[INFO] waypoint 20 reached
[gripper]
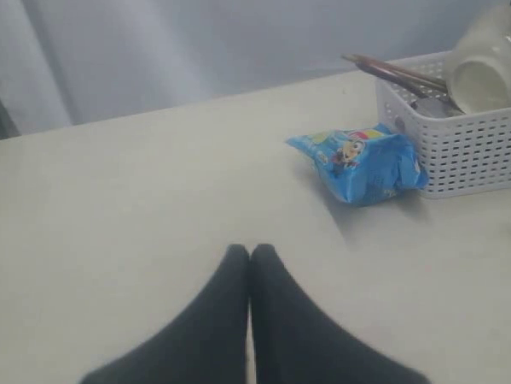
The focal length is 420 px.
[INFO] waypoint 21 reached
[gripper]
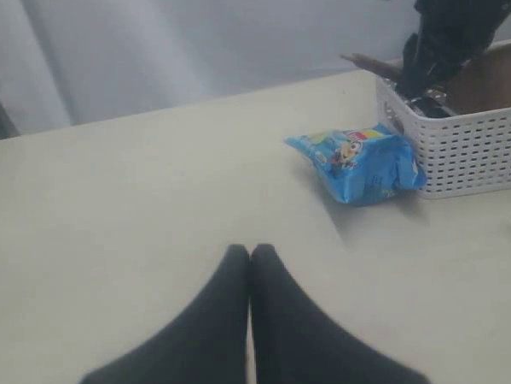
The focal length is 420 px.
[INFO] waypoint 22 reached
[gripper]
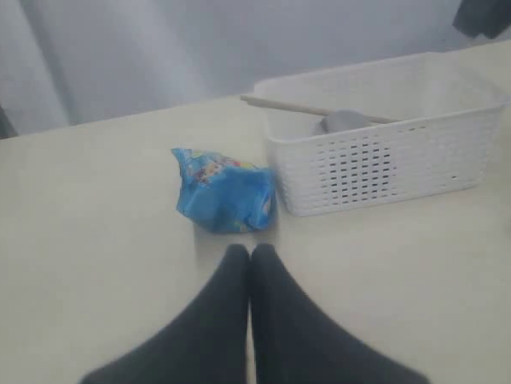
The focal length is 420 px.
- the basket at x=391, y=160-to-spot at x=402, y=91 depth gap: 118 millimeters
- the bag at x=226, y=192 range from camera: 372 millimeters
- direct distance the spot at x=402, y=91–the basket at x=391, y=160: 159 millimeters
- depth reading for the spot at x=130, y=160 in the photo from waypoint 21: 579 millimeters
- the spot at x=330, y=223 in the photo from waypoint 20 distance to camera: 415 millimeters
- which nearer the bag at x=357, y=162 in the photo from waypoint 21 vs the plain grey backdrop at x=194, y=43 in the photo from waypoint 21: the bag
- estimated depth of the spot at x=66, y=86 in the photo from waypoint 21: 827 millimeters
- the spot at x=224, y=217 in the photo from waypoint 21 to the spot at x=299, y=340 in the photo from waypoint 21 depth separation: 376 millimeters
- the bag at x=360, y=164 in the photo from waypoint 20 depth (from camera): 380 millimeters
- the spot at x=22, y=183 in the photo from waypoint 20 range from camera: 570 millimeters
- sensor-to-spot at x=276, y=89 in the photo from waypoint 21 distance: 720 millimeters
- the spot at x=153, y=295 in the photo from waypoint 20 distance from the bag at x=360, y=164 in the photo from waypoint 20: 218 millimeters
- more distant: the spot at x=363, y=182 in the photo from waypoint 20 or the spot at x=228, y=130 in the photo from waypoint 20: the spot at x=228, y=130 in the photo from waypoint 20
